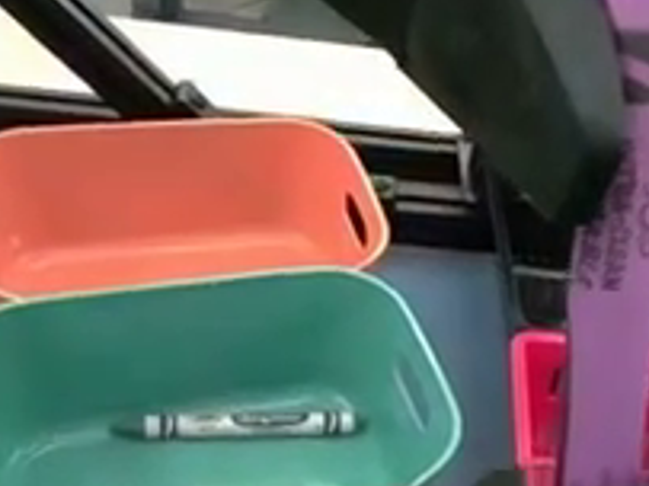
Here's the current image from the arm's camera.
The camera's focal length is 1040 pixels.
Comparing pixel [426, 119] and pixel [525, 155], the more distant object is pixel [426, 119].
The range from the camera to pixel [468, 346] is 452 mm.
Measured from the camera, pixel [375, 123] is 580 mm away.
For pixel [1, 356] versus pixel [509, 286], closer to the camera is pixel [1, 356].
